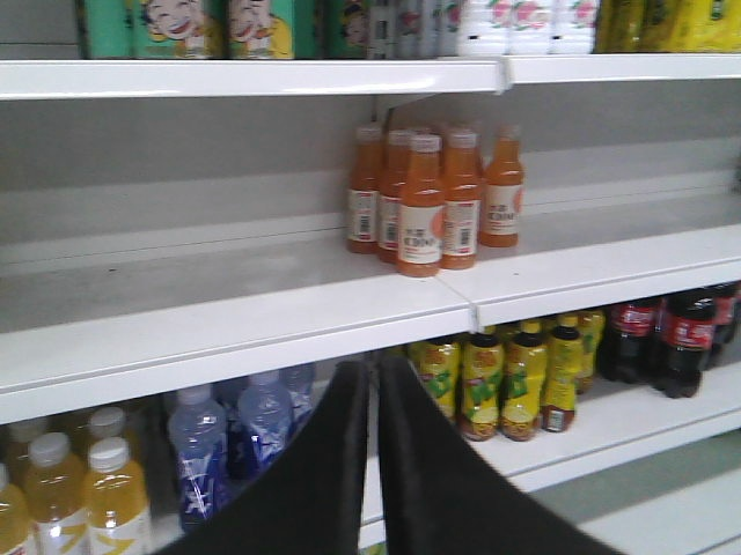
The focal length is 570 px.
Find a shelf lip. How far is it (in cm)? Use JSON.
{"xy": [54, 80], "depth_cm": 47.4}
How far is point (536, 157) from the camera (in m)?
1.070
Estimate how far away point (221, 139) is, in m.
0.852
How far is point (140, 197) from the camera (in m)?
0.838
